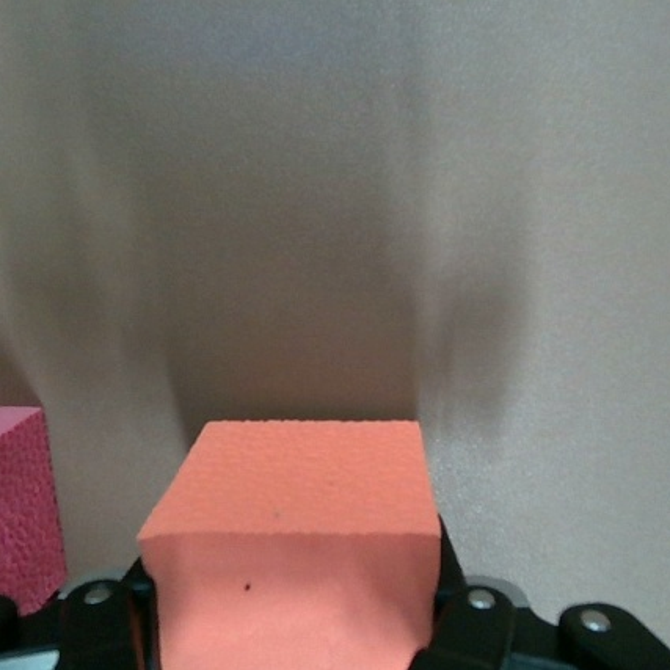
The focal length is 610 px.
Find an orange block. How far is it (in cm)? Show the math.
Pixel: (289, 543)
Opposite edges: (143, 561), (438, 561)
Size in pixels = 438 − 143 = 295 px
True size ≈ 5.6 cm
Depth = focal length × true size ÷ size in pixels = 610 × 5.6 ÷ 295 = 11.6 cm
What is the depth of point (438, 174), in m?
0.16
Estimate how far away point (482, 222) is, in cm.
16.2
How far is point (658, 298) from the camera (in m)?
0.16
